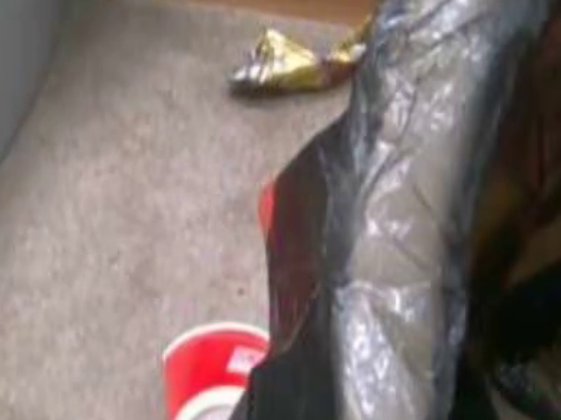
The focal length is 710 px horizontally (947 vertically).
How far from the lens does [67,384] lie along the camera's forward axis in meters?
0.576

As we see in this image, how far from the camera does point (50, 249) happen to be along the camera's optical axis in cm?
67.7

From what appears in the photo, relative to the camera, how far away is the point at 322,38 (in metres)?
0.919

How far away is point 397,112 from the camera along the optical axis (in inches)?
4.53

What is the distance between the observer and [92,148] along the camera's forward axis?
0.782 metres

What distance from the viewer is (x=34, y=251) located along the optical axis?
26.52 inches

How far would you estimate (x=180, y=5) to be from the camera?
0.985 metres

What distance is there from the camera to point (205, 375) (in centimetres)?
49.9

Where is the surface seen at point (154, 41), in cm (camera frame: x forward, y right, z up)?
(92.4, -15.9, 15.8)

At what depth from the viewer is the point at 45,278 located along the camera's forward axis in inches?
25.65

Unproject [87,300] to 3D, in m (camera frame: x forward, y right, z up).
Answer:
(0.637, -0.172, -0.061)
